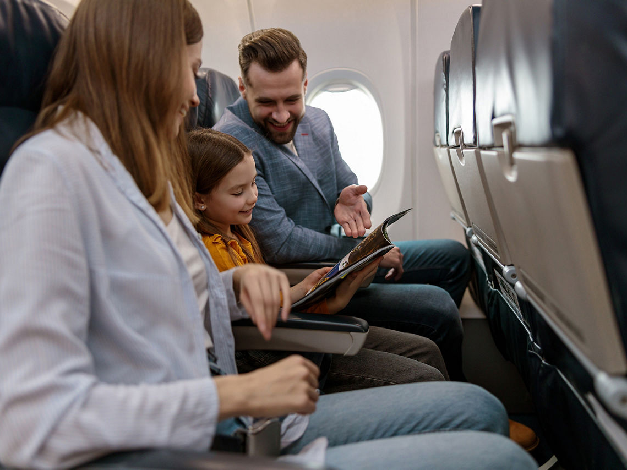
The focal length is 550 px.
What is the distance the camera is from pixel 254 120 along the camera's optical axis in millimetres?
2320

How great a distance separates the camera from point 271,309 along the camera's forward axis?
1.16 m

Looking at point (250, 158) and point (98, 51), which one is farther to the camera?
point (250, 158)

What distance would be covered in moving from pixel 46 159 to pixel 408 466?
0.78 metres

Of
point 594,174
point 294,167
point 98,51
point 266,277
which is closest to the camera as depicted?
point 594,174

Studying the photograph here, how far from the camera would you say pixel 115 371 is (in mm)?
885

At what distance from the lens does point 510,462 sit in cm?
100

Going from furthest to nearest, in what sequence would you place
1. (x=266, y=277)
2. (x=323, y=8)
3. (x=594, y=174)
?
(x=323, y=8) > (x=266, y=277) > (x=594, y=174)

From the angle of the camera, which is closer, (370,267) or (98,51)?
(98,51)

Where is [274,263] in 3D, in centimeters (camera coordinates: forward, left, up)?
(228, 16, -12)

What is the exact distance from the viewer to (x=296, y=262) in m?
2.29

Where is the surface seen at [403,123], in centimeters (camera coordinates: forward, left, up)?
(378, -62, 76)

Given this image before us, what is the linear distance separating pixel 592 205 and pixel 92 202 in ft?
2.41

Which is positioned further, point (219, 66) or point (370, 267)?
point (219, 66)

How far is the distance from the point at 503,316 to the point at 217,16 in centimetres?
287

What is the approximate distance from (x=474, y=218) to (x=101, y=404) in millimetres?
1651

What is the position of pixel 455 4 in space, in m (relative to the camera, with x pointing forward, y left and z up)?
(3.50, -0.90, 1.46)

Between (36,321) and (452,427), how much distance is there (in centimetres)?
86

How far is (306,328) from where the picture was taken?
1.45 meters

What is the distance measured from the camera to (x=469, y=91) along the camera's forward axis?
5.59ft

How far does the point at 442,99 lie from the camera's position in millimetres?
2926

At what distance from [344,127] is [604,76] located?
3.38 m

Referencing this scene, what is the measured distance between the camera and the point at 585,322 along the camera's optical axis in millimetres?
837
